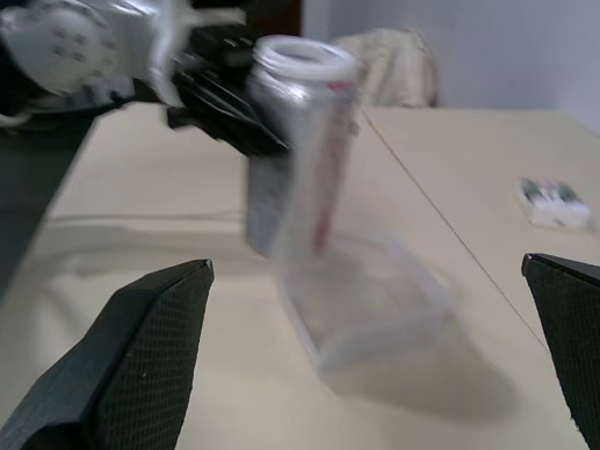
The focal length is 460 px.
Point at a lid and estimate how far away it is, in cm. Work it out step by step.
Position in the image: (287, 57)
Opposite edges: (254, 52), (357, 66)
Apparent span = √((357 − 254)² + (66 − 52)²) = 104 px
Physical span ≈ 5.5 cm
Depth = focal length × physical span ÷ apparent span = 460 × 5.5 ÷ 104 = 24.3 cm
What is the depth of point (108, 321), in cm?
6.6
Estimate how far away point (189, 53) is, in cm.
25.4
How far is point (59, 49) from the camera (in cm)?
28.5
